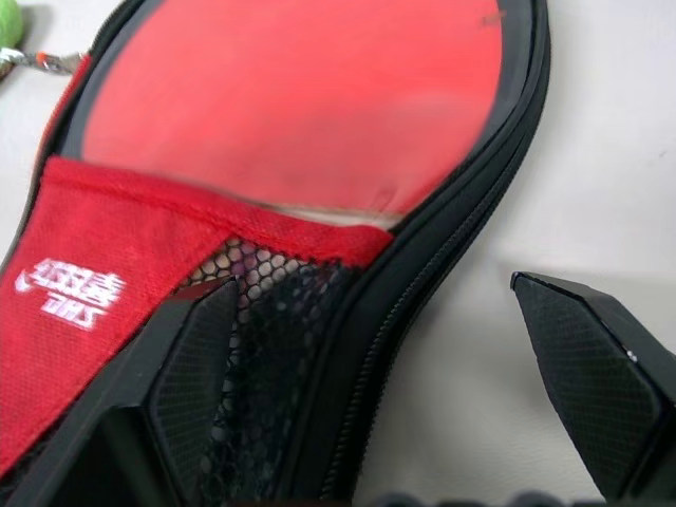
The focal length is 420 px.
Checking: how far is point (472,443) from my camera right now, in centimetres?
Looks like 9.8 centimetres.
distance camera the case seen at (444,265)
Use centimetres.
It's 10.7 centimetres away.
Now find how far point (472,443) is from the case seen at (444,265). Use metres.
Roughly 0.043 metres.
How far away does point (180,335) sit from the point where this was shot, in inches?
I'd estimate 2.7 inches.
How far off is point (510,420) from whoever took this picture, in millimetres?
Roughly 98 millimetres from the viewpoint.
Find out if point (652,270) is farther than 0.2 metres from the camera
No
